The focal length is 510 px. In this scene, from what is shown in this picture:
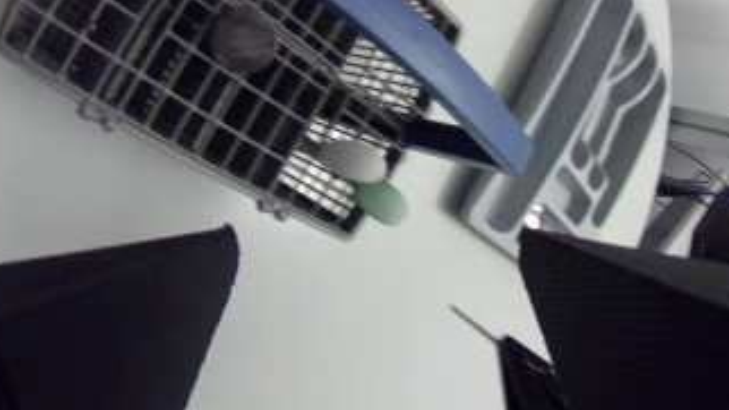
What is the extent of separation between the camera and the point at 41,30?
169 mm

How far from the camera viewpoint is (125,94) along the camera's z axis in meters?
0.200

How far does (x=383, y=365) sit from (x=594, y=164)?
37.8 centimetres

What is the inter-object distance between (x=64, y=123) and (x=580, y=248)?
0.310 meters

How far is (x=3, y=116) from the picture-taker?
0.260m

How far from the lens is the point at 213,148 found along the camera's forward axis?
0.788 feet

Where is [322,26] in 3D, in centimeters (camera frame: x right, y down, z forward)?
(-2.2, -8.9, 24.6)

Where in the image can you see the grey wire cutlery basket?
[186, 23]

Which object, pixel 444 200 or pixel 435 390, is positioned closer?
pixel 444 200

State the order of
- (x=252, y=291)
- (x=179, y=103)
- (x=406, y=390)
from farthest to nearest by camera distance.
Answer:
1. (x=406, y=390)
2. (x=252, y=291)
3. (x=179, y=103)

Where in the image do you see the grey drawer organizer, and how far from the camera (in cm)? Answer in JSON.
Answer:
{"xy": [594, 82], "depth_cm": 54.9}

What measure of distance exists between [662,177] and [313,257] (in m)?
1.352

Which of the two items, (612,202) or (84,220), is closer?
(84,220)

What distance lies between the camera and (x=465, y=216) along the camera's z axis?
501 millimetres

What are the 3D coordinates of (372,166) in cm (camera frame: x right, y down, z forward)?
(0.4, -1.9, 24.9)

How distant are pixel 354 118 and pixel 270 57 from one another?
0.071 metres

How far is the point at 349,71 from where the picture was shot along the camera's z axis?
262 millimetres

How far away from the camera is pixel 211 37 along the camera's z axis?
21.1 centimetres

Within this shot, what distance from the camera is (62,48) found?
0.594ft
